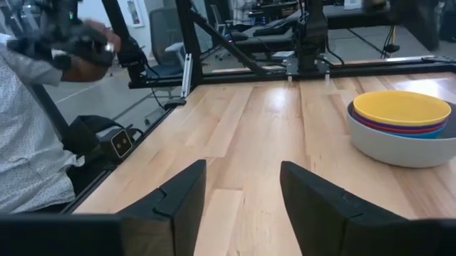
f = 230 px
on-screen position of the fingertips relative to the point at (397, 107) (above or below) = below
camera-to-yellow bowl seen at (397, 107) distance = 0.380 metres
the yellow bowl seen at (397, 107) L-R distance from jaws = 0.272 metres right
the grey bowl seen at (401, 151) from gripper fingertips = 0.302 metres
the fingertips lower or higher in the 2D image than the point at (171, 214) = higher
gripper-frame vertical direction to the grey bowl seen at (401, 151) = down
